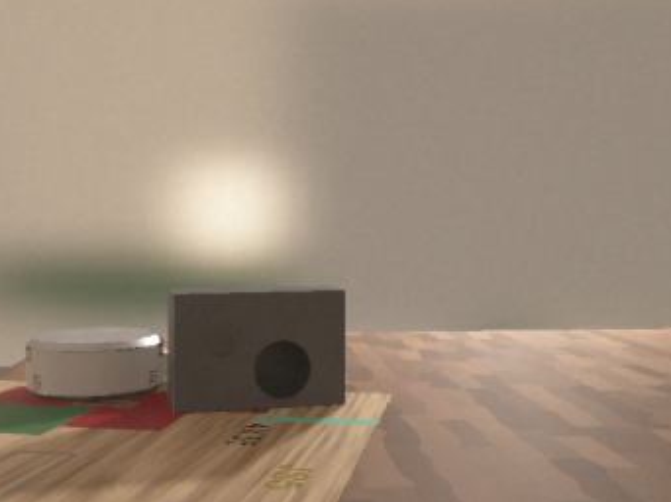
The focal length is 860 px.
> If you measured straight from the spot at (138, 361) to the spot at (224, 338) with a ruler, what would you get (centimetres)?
6.8 centimeters
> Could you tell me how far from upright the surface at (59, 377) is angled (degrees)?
0°
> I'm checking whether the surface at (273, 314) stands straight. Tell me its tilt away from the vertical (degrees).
0°
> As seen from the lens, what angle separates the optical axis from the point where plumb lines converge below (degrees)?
88°
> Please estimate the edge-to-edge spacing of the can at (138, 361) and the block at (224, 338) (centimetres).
2.0 centimeters
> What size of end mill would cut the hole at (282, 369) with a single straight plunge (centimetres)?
3.3 centimeters
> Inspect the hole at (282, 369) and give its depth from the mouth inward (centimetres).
3.2 centimeters
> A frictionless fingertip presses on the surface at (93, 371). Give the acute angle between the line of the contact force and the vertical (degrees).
90°
